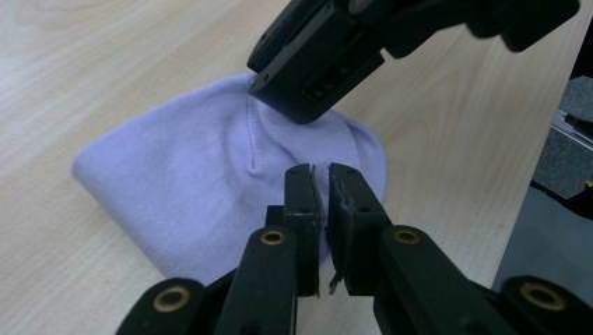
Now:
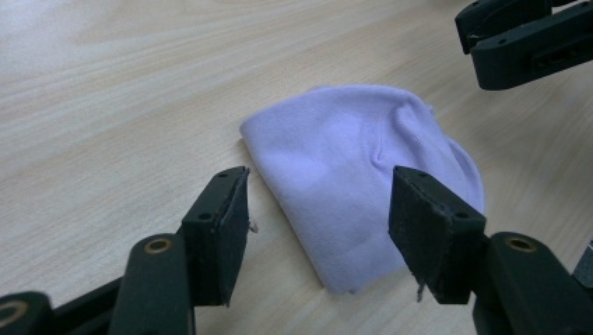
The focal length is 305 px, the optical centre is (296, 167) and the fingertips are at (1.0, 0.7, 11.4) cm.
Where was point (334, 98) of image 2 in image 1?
[172, 113]
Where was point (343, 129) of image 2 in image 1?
[199, 145]
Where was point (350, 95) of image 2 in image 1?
[191, 103]
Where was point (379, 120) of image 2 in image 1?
[243, 120]
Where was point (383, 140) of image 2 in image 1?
[254, 142]
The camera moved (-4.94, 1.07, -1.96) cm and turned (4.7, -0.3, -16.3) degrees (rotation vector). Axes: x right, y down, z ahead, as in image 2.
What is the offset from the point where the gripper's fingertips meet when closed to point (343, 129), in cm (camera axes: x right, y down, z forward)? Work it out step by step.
Same point in image 1: (199, 145)
Lens distortion: small
Without the rotation = (199, 145) rotated by (-4.7, 0.3, 16.3) degrees = (208, 144)
Shift in x = 208 - 343 = -135 px
Pixels from centre = 208 - 296 = -88 px
Depth = (focal length · move right - pixels from centre · move ahead) / shift = (305 · (-4.94) - (-88) · (-1.96)) / (-135) = (-1506.7 - 172.48) / (-135) = -1679.18 / (-135) = 12.4 cm
Right of the camera = (x - centre x) · depth / focal length = (343 - 296) · 12.4 / 305 = 1.9 cm
Down from the camera = (y - centre y) · depth / focal length = (129 - 167) · 12.4 / 305 = -1.5 cm
From the fingertips = (right, down, depth) - fingertips = (1.9, -1.5, 12.4) - (1.0, 0.7, 11.4) = (0.9, -2.2, 1.0) cm
Is that point where the fingertips would close? no
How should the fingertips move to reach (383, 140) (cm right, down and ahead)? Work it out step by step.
Same point in image 1: (254, 142)
Lens distortion: small
Without the rotation = (254, 142) rotated by (-4.7, 0.3, 16.3) degrees = (261, 156)
Shift in x = 261 - 383 = -122 px
Pixels from centre = 261 - 296 = -35 px
Depth = (focal length · move right - pixels from centre · move ahead) / shift = (305 · (-4.94) - (-35) · (-1.96)) / (-122) = (-1506.7 - 68.6) / (-122) = -1575.3 / (-122) = 12.9 cm
Right of the camera = (x - centre x) · depth / focal length = (383 - 296) · 12.9 / 305 = 3.7 cm
Down from the camera = (y - centre y) · depth / focal length = (140 - 167) · 12.9 / 305 = -1.1 cm
From the fingertips = (right, down, depth) - fingertips = (3.7, -1.1, 12.9) - (1.0, 0.7, 11.4) = (2.7, -1.8, 1.5) cm
Is that point where the fingertips would close? no
